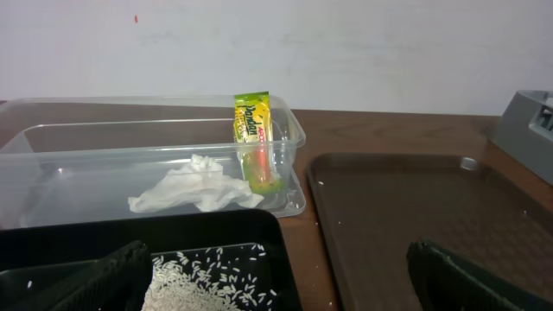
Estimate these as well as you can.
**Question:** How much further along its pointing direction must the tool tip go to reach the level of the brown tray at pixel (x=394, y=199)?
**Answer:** approximately 239 mm

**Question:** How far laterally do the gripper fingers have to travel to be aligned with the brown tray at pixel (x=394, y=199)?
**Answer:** 155 mm right

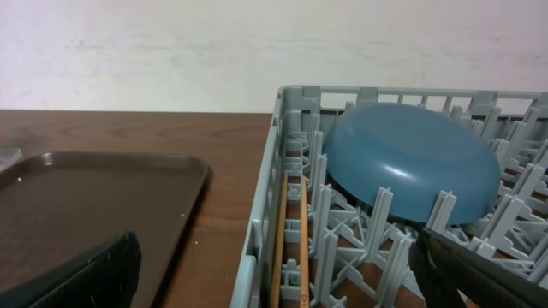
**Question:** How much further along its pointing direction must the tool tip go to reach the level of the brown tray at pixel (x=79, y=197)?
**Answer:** approximately 238 mm

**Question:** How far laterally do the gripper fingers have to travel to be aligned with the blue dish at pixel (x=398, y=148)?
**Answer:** 128 mm right

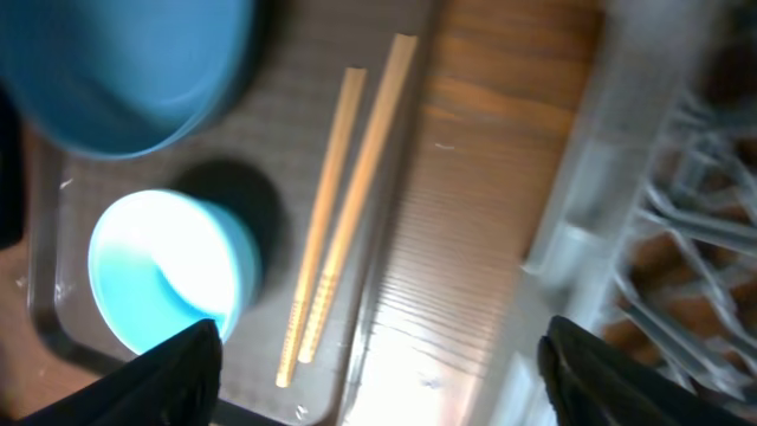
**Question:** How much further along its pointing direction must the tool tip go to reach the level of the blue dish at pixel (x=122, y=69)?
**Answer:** approximately 241 mm

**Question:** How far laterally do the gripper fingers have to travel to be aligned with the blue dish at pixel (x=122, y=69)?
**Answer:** 198 mm left

